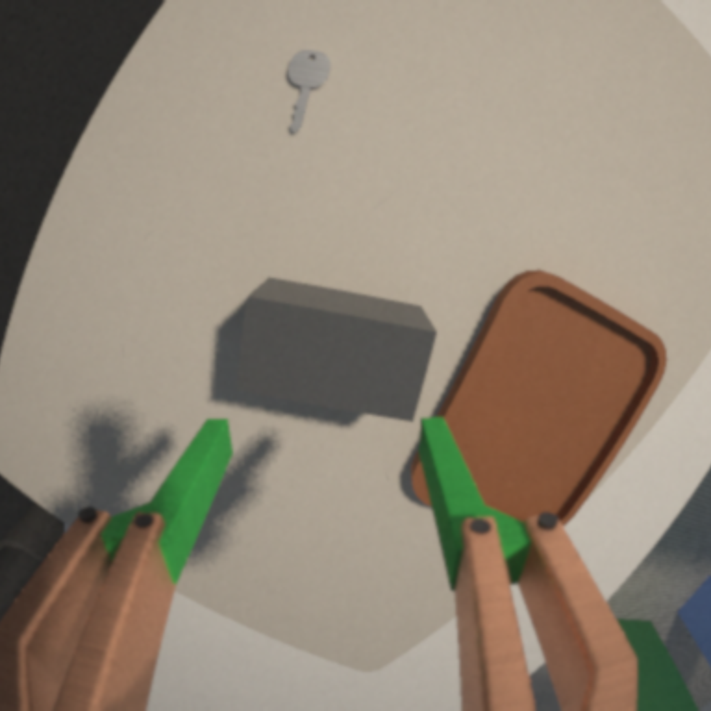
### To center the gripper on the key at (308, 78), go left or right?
Left.

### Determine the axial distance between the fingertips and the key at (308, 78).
Roughly 12.4 cm.

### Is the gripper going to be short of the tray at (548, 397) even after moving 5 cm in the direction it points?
Yes.

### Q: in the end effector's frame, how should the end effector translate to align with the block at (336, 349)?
0.1 cm right, then 0.5 cm up.

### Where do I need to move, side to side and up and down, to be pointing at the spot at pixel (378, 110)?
2.3 cm right, then 12.2 cm up.

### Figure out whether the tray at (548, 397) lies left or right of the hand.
Right.

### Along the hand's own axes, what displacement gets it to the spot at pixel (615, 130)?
16.7 cm right, then 12.7 cm up, then 12.5 cm forward.

